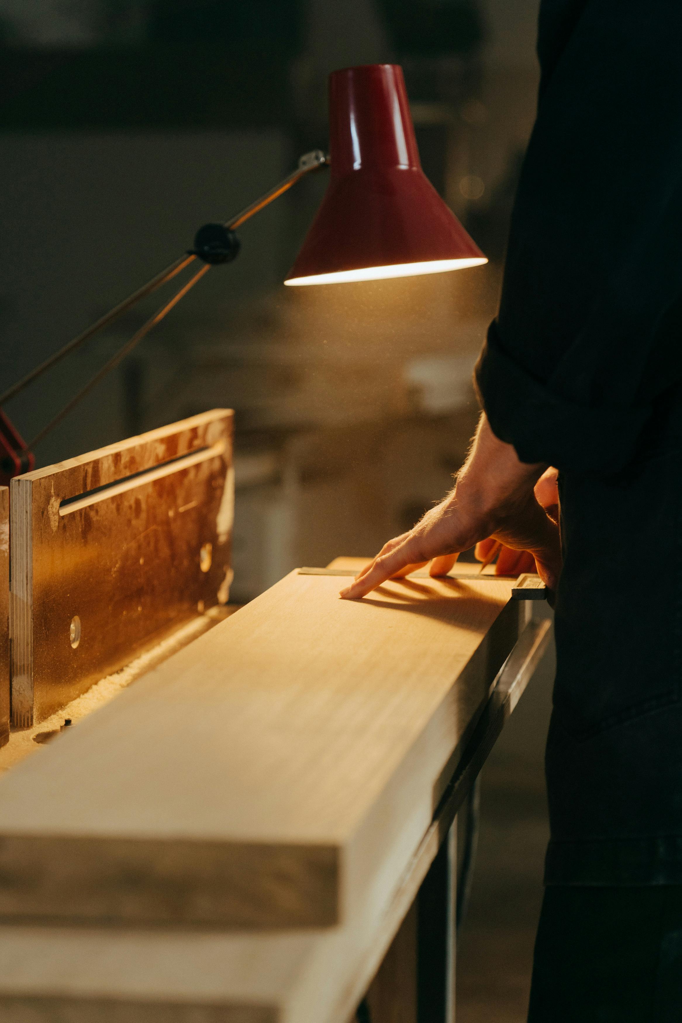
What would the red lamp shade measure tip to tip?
16.5cm
